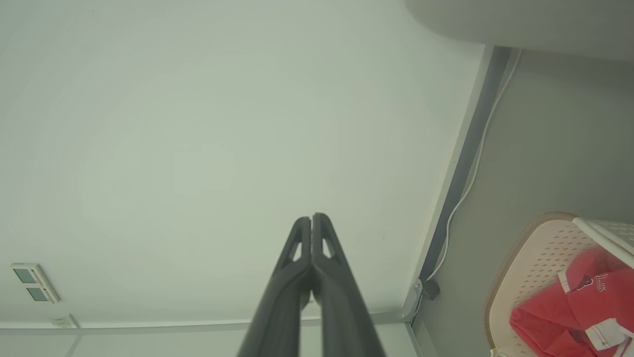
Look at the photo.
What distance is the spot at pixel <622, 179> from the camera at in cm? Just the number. 43
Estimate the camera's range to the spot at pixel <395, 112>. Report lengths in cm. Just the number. 72
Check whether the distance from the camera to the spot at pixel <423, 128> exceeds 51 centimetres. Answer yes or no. Yes
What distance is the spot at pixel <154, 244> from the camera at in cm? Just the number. 80
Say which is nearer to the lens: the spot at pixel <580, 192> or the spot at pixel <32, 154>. spot at pixel <580, 192>
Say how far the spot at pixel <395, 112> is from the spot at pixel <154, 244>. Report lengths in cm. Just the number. 77
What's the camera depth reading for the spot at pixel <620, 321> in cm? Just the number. 35
